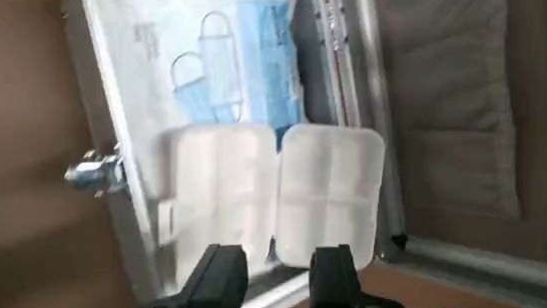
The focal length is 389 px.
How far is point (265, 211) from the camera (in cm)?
28.5
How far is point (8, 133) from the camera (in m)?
0.269
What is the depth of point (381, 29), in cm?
29.5
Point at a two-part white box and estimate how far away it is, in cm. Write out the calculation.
Position in the image: (328, 183)
Endpoints: (158, 207), (377, 207)
Apparent size = 377 - 158 = 219 px
Actual size ≈ 15.0 cm
Distance = focal length × actual size / apparent size = 389 × 15.0 / 219 = 26.6 cm
